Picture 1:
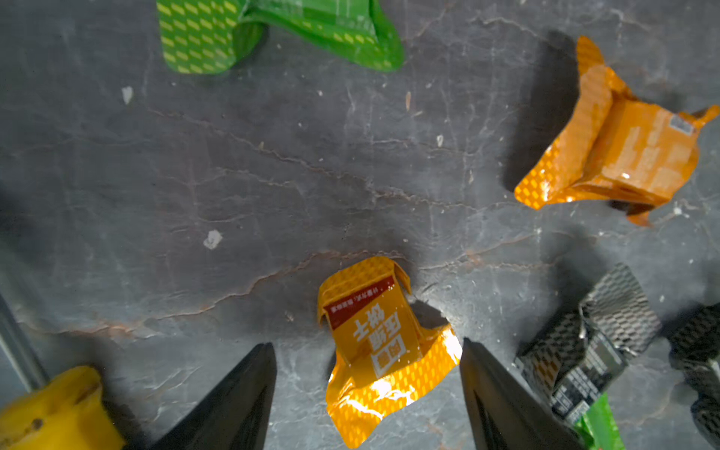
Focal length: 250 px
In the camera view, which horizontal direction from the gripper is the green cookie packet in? left
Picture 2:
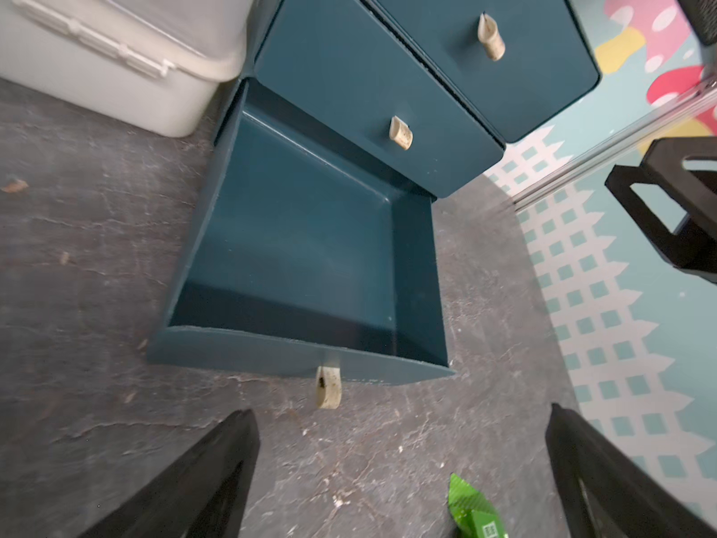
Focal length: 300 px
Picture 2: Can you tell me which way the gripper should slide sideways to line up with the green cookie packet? right
